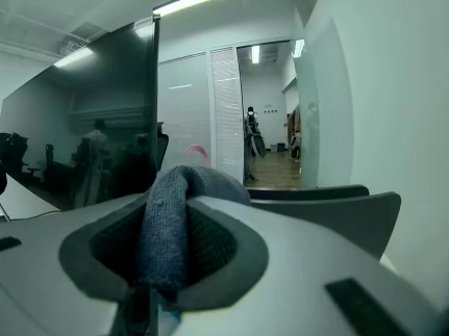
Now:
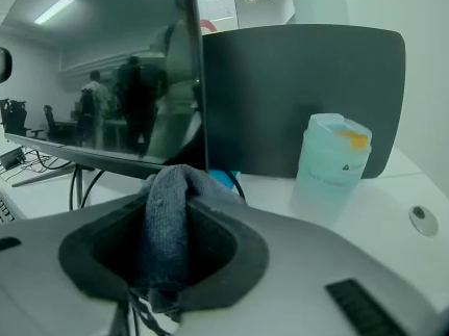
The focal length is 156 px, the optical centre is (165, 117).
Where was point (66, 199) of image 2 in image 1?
hidden
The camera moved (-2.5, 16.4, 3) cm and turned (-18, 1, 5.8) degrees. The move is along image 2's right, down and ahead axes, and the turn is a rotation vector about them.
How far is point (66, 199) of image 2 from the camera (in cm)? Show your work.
Same point in image 1: hidden, so can't triangulate
Depth by eye ≈ 25.7 cm
